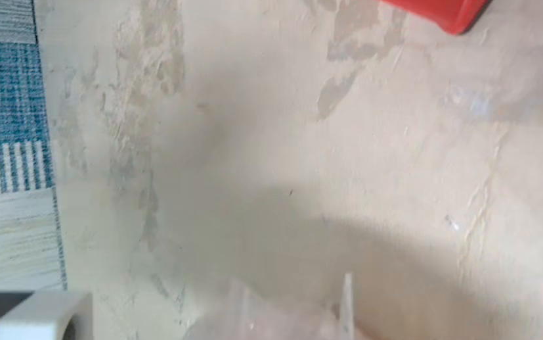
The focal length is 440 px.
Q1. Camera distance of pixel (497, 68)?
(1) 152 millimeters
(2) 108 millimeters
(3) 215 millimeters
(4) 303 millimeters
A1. (1) 152 millimeters

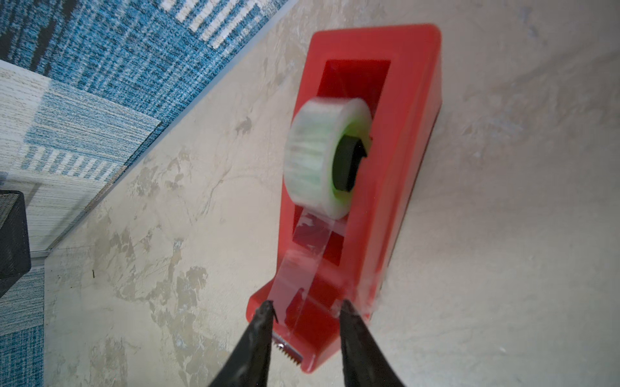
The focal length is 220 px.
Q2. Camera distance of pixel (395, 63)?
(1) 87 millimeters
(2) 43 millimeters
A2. (1) 87 millimeters

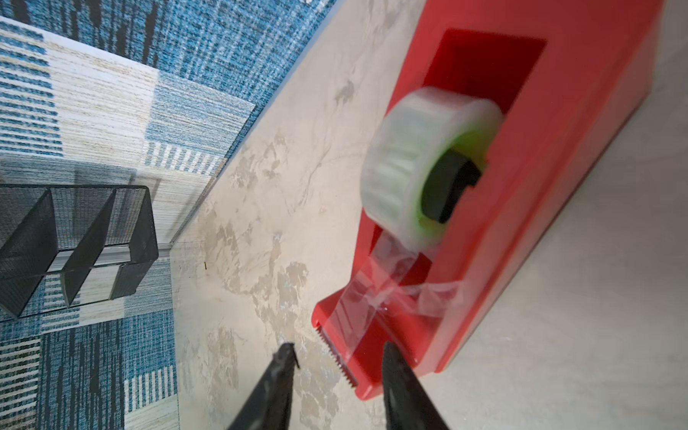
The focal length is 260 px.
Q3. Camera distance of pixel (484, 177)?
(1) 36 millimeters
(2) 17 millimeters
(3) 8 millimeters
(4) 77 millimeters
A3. (4) 77 millimeters

